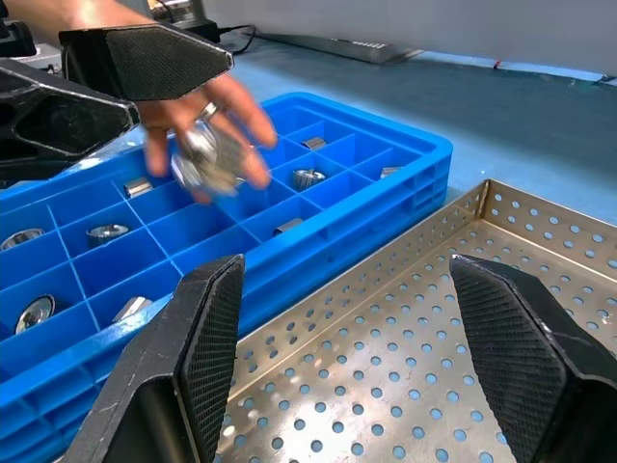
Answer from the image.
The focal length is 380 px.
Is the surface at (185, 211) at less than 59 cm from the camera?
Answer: yes
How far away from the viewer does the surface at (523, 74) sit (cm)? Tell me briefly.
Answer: The range from the camera to the surface at (523, 74) is 59.1 cm.
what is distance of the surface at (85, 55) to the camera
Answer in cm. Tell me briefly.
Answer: From the lens, the surface at (85, 55) is about 12.4 cm away.
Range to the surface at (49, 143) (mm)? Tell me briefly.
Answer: The depth of the surface at (49, 143) is 109 mm.
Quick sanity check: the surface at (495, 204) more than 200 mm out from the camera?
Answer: yes
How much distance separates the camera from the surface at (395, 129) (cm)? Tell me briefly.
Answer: From the lens, the surface at (395, 129) is about 35.4 cm away.
